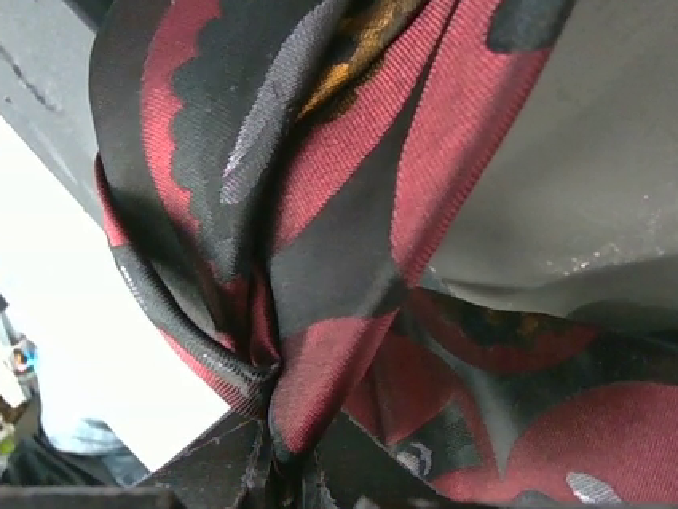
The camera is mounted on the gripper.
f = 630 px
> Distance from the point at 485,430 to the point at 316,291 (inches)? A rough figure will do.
about 2 in
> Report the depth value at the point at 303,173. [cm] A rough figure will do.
about 9 cm
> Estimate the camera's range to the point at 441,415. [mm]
about 136 mm
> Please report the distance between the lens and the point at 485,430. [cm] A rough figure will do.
about 13 cm
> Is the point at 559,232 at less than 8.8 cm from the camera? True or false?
false
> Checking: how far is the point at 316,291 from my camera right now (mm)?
about 95 mm
